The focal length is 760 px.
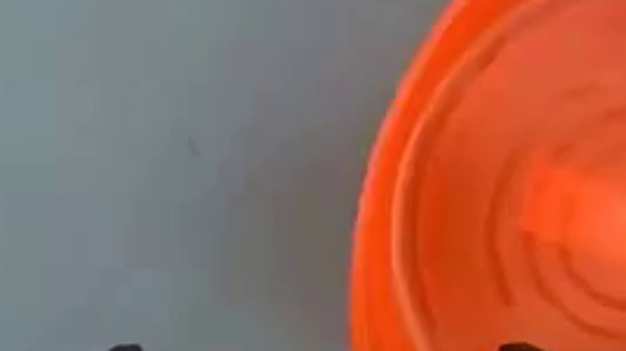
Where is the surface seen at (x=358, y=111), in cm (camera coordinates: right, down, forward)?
(0.8, -1.1, 14.1)

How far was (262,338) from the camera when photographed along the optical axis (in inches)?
5.69

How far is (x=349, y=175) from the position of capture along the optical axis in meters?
0.142

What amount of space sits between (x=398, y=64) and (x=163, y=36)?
42mm

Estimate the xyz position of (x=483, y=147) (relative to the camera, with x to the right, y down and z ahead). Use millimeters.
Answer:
(27, -4, 128)

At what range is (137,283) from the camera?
0.139 meters

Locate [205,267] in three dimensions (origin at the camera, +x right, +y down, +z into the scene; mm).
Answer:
(-20, 17, 141)

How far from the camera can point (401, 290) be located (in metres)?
0.127

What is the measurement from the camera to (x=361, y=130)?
141 mm

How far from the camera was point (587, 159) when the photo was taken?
130mm

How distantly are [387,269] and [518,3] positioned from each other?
0.046m

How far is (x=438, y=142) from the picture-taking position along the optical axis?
12.6cm

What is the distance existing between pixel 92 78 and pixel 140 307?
0.043m

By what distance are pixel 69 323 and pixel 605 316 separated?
9.6 cm

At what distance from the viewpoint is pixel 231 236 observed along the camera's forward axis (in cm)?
14.1

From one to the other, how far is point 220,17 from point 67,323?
0.062m

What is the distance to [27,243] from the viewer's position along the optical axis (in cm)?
13.3
